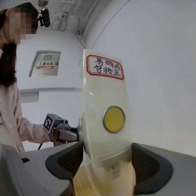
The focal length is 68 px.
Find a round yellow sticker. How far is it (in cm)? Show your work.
Location: (114, 119)
Edges: (108, 131), (119, 108)
Size in pixels = √((119 − 108)² + (131 − 108)²) = 25 px
Actual size ≈ 3.5 cm
Distance = focal length × actual size / size in pixels = 68 × 3.5 / 25 = 9.5 cm
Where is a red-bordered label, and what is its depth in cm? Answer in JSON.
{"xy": [105, 66], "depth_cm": 9.3}
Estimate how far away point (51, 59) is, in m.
0.78
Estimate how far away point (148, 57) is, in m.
0.30
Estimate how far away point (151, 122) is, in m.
0.34
